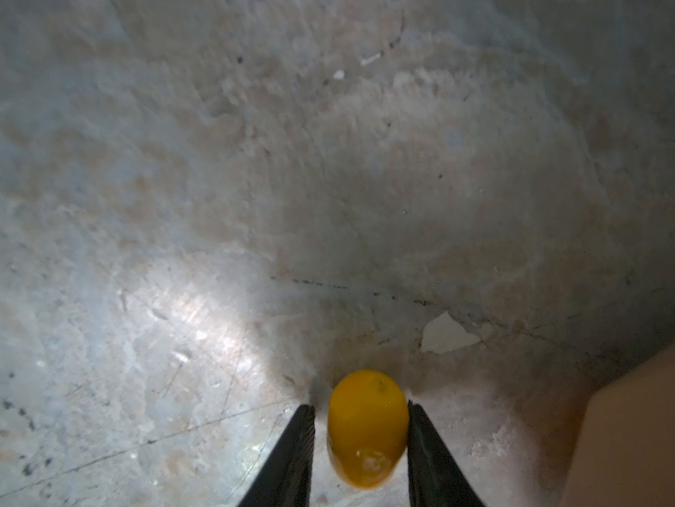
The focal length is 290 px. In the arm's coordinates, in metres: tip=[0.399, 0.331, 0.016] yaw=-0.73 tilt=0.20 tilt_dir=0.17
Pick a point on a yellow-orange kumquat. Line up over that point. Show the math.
Yellow-orange kumquat: at (366, 426)
Spot straight below the gripper: (354, 421)
Offset right in the picture ≈ 0.003 m
Offset up in the picture ≈ 0.010 m
Picture right, in the arm's axes = (cos(yaw), sin(yaw)) = (cos(-0.73), sin(-0.73)) = (0.745, -0.667)
Picture up, in the arm's axes = (-sin(yaw), cos(yaw)) = (0.667, 0.745)
Move = offset right × picture right + offset up × picture up = 0.003 × (0.745, -0.667) + 0.010 × (0.667, 0.745) = (0.009, 0.005) m
Target = tip + move = (0.399, 0.331) + (0.009, 0.005) = (0.408, 0.336) m
Length of the move = √(0.009² + 0.005²) = 0.010 m
Lined up already (within 0.02 m)? 0.010 < 0.02, so yes
